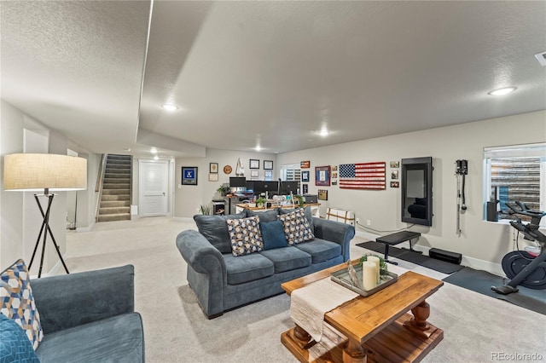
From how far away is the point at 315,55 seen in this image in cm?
175

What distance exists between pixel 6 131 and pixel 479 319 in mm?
4808

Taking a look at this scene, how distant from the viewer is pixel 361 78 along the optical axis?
2146 millimetres

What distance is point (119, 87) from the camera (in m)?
1.74

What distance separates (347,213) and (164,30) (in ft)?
16.5

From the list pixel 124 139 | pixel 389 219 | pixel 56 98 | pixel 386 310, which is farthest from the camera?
pixel 389 219

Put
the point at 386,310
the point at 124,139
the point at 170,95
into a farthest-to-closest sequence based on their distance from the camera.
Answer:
1. the point at 124,139
2. the point at 170,95
3. the point at 386,310

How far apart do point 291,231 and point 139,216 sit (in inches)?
259

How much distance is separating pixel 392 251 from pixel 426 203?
3.64 feet

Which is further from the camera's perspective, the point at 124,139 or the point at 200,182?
the point at 200,182

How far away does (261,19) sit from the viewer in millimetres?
1354

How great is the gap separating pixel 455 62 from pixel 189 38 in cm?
209

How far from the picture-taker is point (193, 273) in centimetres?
261

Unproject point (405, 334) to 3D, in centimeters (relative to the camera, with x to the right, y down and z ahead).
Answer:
(111, 128, 188)

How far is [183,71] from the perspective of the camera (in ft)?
6.64

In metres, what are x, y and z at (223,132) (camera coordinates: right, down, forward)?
(-1.04, -1.02, 4.69)

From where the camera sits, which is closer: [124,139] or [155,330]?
[155,330]

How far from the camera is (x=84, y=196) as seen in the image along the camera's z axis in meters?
5.55

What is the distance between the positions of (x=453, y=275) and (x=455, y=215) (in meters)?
1.10

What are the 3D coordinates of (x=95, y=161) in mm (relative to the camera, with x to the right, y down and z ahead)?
(-5000, -566, 6352)

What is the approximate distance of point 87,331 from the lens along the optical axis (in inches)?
52.4

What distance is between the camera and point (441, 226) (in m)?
4.04

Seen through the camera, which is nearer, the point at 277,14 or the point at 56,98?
the point at 277,14
